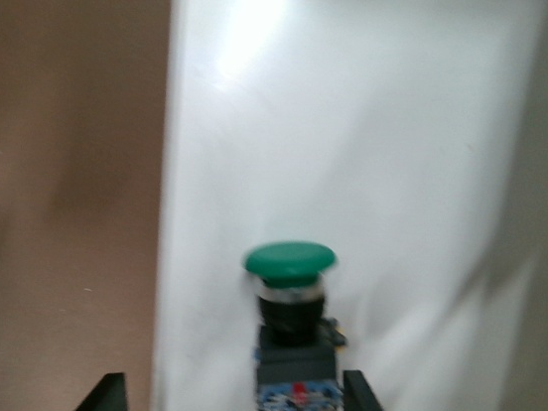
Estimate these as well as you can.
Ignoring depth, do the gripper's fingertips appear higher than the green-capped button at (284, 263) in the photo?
no
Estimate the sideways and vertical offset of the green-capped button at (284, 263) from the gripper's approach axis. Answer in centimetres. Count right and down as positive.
[2, -5]
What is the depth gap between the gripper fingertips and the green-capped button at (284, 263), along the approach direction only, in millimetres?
23
